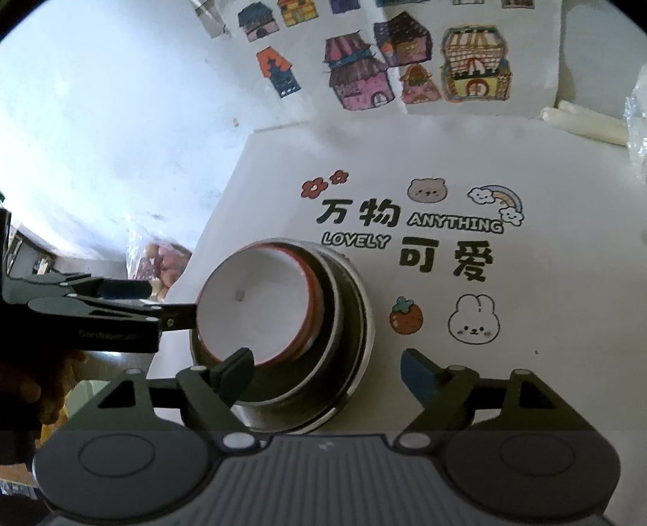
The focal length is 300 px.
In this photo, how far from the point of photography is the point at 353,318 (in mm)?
209

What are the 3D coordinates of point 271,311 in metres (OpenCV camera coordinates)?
(-0.039, 0.023, 0.205)

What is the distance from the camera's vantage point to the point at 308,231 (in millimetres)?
317

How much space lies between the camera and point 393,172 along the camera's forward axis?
0.310 meters

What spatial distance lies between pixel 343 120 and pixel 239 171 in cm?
17.0

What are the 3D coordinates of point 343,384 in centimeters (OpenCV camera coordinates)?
(1.1, 7.4, 20.0)

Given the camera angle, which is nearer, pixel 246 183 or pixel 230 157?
pixel 246 183

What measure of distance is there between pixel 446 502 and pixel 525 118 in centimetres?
40.4

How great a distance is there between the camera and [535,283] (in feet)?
0.681

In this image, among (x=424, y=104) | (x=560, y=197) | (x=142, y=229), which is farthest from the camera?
(x=142, y=229)

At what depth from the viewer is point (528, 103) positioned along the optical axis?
0.256 m

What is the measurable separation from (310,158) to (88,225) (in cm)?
145.9

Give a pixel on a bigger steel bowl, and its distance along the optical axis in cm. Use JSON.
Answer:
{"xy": [362, 364], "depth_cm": 20.4}

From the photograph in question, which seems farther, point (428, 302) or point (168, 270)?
point (168, 270)

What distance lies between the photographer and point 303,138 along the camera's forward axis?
0.392 m

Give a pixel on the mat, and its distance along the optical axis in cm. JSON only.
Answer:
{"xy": [546, 331], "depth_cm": 18.8}

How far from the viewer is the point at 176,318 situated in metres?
0.196

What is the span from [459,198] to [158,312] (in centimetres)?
27.8

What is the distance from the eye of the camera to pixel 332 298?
20.1cm
